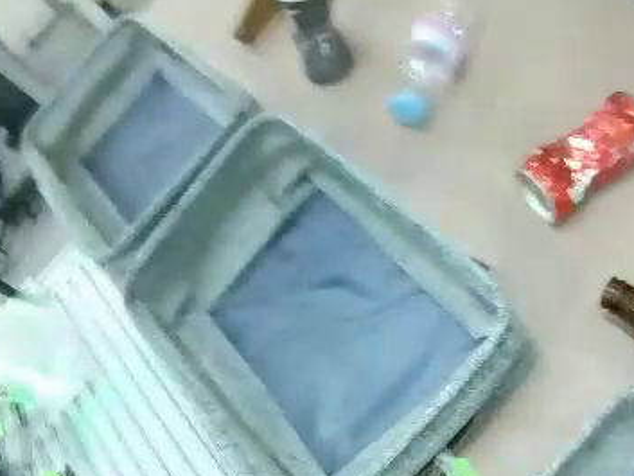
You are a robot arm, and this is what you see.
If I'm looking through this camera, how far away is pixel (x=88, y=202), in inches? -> approx. 29.1in
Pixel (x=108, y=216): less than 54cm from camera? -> nope
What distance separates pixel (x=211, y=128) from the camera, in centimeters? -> approx. 73.0cm
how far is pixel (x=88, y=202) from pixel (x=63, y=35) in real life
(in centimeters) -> approx. 171.5cm
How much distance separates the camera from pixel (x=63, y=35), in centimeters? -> approx. 216.7cm
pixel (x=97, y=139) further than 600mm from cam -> yep
